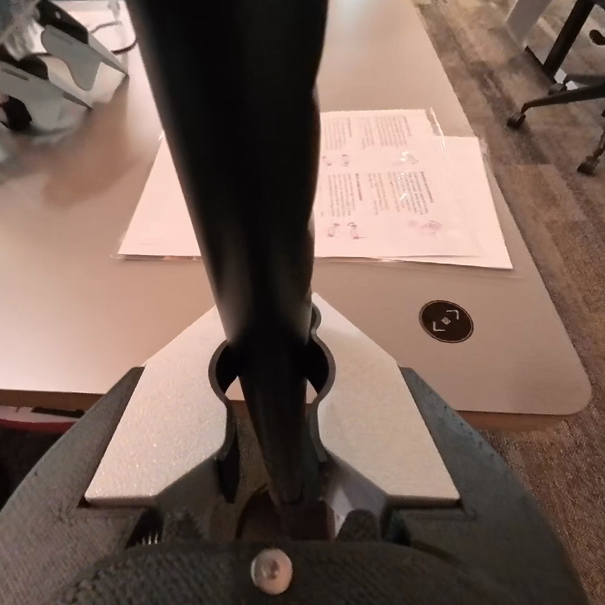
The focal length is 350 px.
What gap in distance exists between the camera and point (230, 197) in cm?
6.1

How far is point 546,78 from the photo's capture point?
6.890 feet

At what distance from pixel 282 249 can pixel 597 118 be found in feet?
7.835

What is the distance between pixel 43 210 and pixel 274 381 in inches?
12.64

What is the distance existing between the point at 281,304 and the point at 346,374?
27 millimetres

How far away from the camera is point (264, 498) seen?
776mm

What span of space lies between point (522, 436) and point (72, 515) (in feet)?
3.517

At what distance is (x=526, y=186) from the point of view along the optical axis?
152.4cm

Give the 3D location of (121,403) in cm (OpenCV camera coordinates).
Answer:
(-4.3, 2.4, 7.6)

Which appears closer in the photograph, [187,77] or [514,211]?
[187,77]

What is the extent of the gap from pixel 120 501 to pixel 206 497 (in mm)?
17

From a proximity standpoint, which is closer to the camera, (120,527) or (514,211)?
(120,527)

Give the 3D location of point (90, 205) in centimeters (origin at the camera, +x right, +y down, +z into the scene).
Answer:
(-19.5, -8.7, 30.8)

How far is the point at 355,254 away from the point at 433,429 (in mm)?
214

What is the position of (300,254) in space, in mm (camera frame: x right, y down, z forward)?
(-1, -10, 75)

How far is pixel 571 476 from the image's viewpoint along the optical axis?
85.0 centimetres

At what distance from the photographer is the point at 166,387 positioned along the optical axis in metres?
0.082

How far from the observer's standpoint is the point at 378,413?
8.0 cm

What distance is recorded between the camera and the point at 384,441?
2.88 inches

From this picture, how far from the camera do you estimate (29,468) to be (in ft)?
2.556
